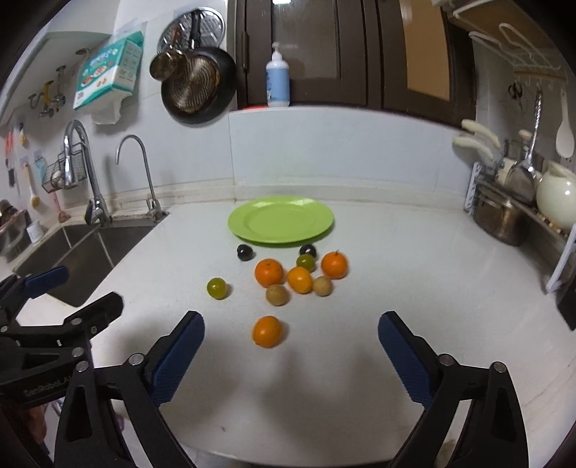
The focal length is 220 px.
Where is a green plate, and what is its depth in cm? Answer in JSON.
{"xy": [281, 221], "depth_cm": 45.7}
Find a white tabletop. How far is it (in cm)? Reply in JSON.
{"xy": [414, 288], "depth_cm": 28.4}
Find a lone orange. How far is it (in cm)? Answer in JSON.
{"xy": [267, 331], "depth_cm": 21.1}
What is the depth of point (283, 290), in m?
0.268
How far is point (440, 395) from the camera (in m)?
0.047
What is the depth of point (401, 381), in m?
0.172
